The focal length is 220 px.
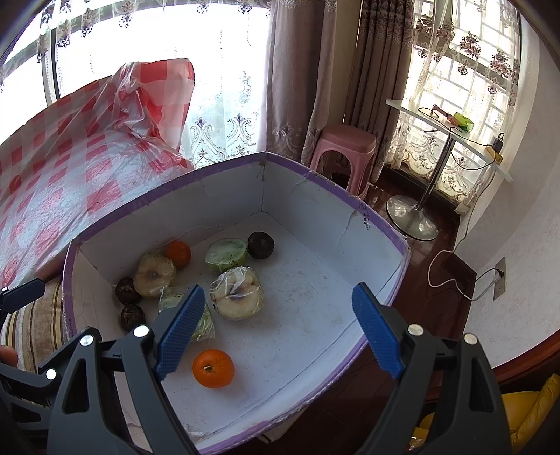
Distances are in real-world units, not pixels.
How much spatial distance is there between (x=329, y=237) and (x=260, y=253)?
97 mm

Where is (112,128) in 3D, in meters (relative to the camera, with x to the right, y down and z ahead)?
(-0.442, -0.272, 0.397)

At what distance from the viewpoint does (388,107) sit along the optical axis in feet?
3.39

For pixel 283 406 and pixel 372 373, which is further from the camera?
pixel 372 373

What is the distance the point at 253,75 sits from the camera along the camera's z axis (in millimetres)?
845

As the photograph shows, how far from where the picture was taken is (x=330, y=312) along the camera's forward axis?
0.26 meters

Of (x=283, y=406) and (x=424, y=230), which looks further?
(x=424, y=230)

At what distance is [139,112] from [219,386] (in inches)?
18.48

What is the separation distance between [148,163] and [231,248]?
186mm

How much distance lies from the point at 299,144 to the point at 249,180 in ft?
2.82

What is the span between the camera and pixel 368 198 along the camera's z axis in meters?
1.42

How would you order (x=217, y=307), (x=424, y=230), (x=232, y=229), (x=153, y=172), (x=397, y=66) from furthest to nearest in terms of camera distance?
(x=424, y=230) > (x=397, y=66) > (x=232, y=229) > (x=153, y=172) > (x=217, y=307)

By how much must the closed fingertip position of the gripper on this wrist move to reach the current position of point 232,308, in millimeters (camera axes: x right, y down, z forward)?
(-53, 51, 97)

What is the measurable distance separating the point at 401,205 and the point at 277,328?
142.9cm

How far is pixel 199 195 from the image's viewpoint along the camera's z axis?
278 millimetres

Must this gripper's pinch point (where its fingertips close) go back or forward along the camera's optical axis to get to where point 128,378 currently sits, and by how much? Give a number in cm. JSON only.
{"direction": "back", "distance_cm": 8.7}

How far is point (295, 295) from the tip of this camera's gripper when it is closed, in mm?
151

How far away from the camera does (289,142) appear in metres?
1.06

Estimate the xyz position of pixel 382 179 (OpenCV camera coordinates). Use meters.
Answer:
(0.824, -0.410, 1.559)

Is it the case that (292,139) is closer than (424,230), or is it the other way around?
(292,139)

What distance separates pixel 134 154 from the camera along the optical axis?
0.972 ft

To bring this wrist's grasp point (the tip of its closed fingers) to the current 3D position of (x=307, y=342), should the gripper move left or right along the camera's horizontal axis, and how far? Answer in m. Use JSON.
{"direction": "right", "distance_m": 0.033}

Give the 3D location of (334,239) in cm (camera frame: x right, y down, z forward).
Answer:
(7.4, 1.2, 28.4)

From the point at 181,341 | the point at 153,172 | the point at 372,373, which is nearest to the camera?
the point at 181,341

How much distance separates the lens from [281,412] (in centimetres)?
9.9

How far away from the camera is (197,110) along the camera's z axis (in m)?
0.86

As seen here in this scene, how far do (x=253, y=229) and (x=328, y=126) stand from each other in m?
0.92
